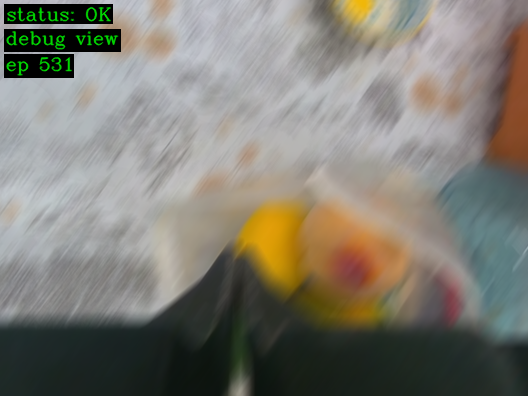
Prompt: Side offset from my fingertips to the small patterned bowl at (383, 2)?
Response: right: 16.2 cm

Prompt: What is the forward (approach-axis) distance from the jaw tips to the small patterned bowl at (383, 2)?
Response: around 37.9 cm

